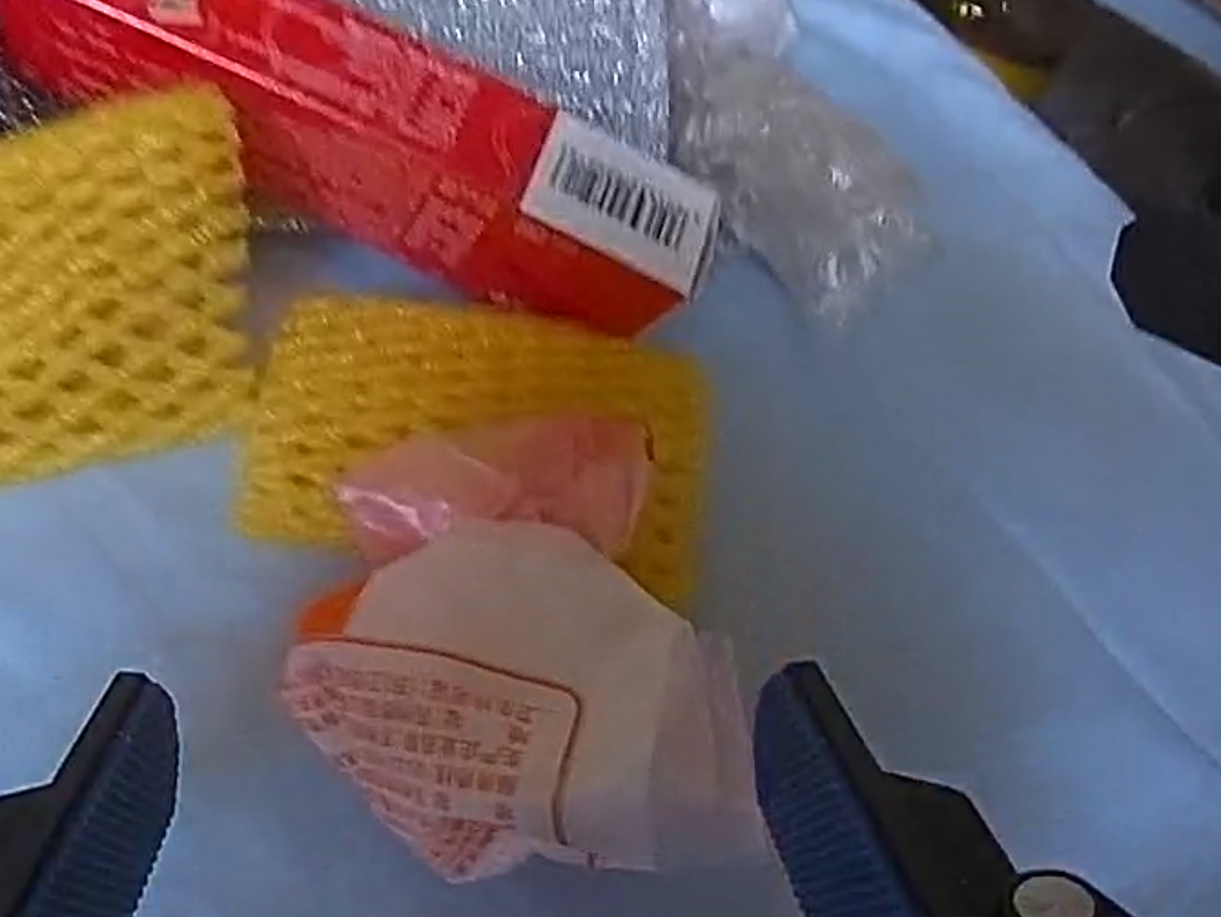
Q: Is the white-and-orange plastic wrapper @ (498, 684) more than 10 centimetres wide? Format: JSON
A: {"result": false}
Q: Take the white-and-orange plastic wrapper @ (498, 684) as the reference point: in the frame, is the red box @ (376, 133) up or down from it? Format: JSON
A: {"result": "up"}
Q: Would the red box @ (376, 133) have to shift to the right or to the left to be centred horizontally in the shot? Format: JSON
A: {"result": "right"}
